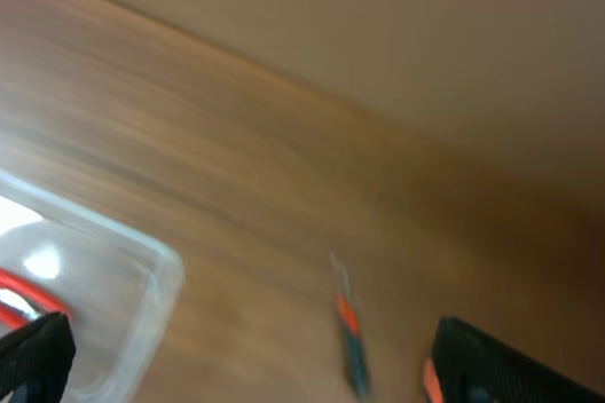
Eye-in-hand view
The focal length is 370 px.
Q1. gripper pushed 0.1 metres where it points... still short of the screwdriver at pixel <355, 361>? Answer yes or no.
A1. Yes

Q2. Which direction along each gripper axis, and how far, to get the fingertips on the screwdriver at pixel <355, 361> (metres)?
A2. Right 0.119 metres, then down 0.282 metres, then forward 0.240 metres

